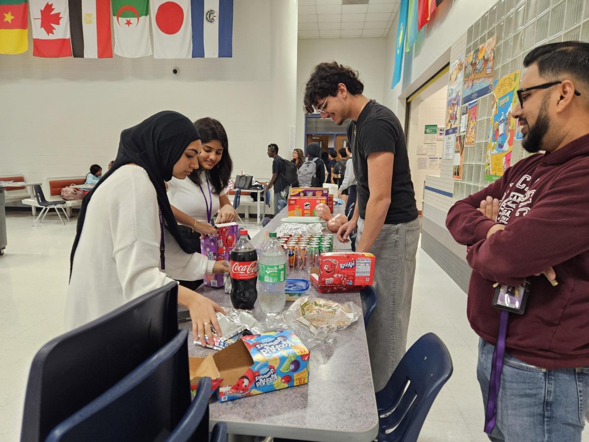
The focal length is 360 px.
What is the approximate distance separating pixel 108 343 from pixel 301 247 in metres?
1.38

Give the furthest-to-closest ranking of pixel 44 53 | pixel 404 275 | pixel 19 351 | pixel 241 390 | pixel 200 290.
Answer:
pixel 44 53
pixel 19 351
pixel 404 275
pixel 200 290
pixel 241 390

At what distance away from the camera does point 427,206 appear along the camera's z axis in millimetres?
5586

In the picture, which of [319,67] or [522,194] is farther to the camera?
[319,67]

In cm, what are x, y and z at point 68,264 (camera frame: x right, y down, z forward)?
(-309, 60, 492)

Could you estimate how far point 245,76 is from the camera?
8.23 metres

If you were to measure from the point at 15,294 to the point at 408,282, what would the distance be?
157 inches

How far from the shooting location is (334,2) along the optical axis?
27.2 feet

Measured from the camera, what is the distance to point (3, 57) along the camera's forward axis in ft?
28.1

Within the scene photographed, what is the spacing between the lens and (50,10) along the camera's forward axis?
7.61m

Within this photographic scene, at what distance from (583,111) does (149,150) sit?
1272mm

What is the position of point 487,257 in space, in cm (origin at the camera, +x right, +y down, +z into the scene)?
(53, 10, 99)

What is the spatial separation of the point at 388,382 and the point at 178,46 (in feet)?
25.5

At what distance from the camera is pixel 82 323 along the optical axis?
1.11m

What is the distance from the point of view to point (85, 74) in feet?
27.8

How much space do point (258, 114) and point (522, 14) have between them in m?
6.32

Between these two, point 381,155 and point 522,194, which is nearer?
point 522,194

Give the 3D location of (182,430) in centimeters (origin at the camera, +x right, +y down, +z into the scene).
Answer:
(-18, 34, 59)

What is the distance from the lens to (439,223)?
478 cm

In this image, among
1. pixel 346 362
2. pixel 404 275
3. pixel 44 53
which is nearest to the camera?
pixel 346 362

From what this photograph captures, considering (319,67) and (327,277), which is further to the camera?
(319,67)

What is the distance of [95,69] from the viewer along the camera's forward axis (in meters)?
8.46

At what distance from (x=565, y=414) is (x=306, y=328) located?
0.75 metres
